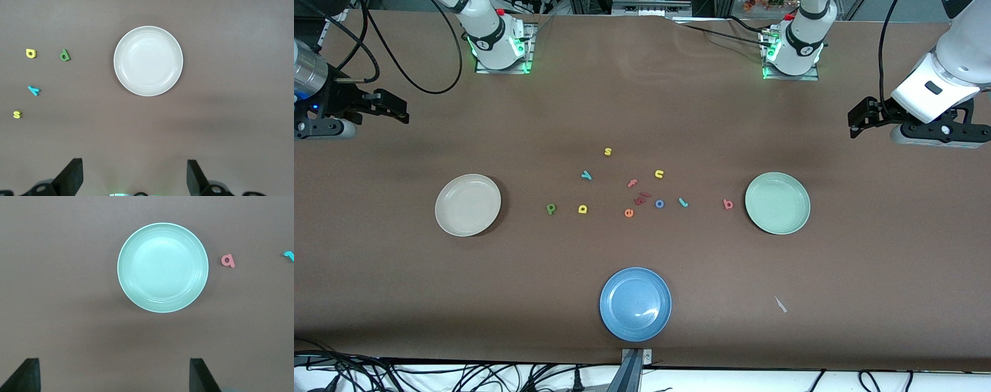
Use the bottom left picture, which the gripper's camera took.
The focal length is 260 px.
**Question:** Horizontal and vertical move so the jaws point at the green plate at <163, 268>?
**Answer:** 0.080 m right, 0.025 m up

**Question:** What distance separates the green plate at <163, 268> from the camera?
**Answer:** 0.567 m

